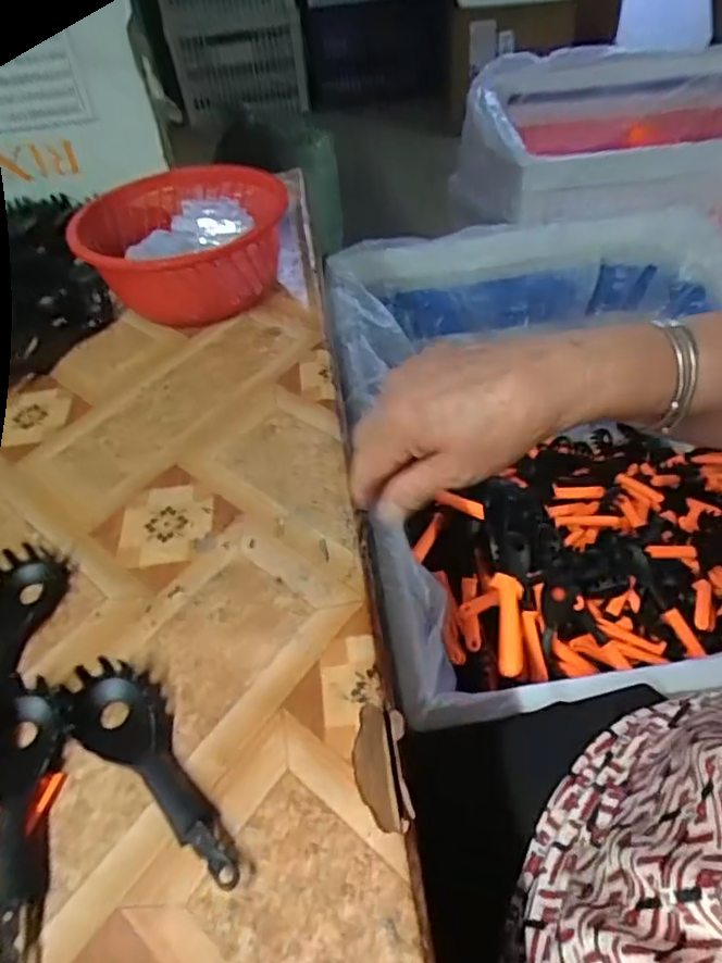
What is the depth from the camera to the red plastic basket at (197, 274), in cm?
57.2
